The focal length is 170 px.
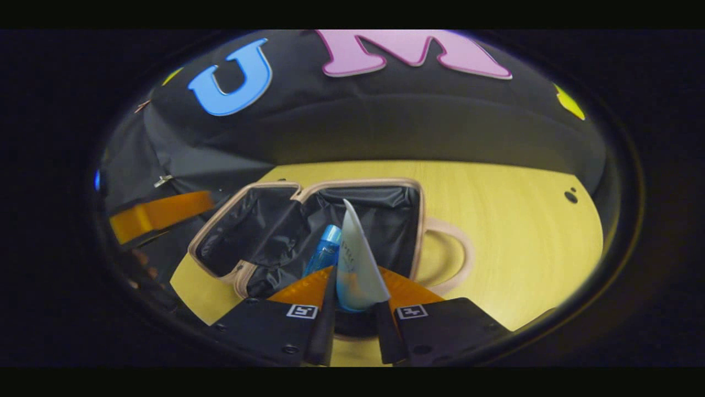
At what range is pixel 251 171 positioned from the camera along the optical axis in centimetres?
57.5

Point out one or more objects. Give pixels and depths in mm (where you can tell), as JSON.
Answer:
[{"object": "yellow table", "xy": [523, 220]}, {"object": "suitcase", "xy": [363, 182], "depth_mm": 306}, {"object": "blue bottle", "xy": [325, 251]}, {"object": "white tube", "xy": [358, 248]}]

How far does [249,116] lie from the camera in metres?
0.33

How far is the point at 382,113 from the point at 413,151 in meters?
0.14

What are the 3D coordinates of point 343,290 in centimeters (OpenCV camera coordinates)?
(-0.7, 6.2, 10.4)

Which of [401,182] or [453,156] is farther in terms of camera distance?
[453,156]

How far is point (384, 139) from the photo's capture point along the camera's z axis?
36.8 cm

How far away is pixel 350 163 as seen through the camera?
0.50 meters

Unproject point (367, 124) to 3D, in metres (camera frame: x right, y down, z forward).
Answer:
(0.032, -0.228, 0.331)

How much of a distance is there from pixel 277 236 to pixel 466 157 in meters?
0.48

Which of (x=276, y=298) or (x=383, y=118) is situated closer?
(x=276, y=298)

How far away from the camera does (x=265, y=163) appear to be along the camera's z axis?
0.58 m

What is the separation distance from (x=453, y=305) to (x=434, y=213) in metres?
0.25

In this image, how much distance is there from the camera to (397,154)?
0.41m

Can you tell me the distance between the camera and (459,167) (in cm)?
35.4

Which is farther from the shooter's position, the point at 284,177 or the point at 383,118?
the point at 284,177

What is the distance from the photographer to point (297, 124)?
0.37 meters
